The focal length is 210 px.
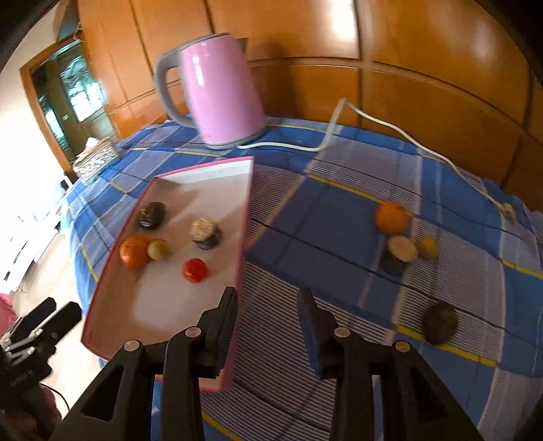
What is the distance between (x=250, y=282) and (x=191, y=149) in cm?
36.4

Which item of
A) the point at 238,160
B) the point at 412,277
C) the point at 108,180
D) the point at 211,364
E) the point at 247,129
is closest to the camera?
the point at 211,364

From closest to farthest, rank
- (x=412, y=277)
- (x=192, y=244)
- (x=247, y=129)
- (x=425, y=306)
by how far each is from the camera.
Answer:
(x=425, y=306) < (x=412, y=277) < (x=192, y=244) < (x=247, y=129)

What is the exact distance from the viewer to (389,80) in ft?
0.865

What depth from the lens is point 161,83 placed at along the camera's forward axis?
0.926 ft

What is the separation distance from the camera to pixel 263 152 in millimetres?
348

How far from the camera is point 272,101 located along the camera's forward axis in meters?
0.448

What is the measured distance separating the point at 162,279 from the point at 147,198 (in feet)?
0.530

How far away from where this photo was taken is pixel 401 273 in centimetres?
18.2

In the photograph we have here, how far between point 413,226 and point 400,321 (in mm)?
124

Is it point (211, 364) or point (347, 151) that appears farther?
point (347, 151)

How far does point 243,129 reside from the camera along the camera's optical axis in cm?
35.9

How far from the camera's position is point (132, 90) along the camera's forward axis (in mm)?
660

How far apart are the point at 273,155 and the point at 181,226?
19.0 cm

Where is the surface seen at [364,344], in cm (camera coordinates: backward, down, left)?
(-6.3, 3.9, -3.6)

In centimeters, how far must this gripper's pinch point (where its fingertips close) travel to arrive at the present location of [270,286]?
6.7

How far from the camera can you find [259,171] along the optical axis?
314mm

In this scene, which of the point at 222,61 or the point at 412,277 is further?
the point at 222,61

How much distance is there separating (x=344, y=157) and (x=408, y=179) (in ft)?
0.368

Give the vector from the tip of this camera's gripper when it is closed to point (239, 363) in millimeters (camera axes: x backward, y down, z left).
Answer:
(-22, 70, 24)

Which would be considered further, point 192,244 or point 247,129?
point 247,129

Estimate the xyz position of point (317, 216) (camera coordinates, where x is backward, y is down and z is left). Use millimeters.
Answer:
(-244, -25, -60)

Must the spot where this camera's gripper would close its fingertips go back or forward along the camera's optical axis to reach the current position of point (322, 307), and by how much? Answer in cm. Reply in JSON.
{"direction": "forward", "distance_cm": 4.7}

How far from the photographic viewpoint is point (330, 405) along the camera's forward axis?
118 mm

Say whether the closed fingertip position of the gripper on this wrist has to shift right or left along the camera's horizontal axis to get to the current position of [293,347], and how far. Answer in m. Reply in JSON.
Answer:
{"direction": "right", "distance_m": 0.021}

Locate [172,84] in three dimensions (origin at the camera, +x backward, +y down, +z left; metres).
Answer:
(-0.557, -0.560, 0.348)

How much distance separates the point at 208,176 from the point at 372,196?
249mm
